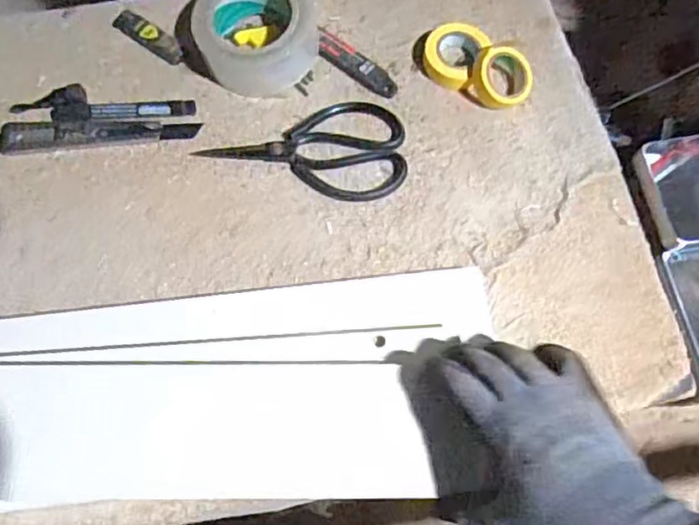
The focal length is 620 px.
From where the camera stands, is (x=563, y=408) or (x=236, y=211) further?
(x=236, y=211)

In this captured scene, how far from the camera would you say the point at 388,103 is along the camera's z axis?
0.591 meters

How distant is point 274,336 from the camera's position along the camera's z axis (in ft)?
1.606

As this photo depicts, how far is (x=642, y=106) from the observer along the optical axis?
122.0cm

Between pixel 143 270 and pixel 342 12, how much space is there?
1.058 feet

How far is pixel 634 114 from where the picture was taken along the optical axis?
4.059 ft

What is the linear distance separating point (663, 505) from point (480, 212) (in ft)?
0.937

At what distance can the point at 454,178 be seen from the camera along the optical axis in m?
0.567

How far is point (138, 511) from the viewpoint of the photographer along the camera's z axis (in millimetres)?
463

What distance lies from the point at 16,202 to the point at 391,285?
13.54 inches

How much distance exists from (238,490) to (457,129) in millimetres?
374

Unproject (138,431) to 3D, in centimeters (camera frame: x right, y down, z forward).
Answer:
(-16.3, 13.1, 46.8)

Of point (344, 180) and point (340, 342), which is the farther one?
point (344, 180)

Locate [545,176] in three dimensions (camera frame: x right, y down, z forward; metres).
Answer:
(0.178, -0.079, 0.571)

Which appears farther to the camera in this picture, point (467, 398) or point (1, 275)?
point (1, 275)

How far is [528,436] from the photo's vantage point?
0.362 metres

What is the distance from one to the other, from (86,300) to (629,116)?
1.115m

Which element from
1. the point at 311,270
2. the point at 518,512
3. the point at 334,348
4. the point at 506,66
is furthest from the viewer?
the point at 506,66

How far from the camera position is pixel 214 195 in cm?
55.2

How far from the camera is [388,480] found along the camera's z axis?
440 millimetres

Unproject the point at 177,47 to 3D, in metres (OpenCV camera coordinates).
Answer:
(-0.167, -0.208, 0.596)

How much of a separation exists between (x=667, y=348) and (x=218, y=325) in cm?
37.3

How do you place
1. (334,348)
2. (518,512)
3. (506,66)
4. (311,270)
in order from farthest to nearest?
(506,66)
(311,270)
(334,348)
(518,512)
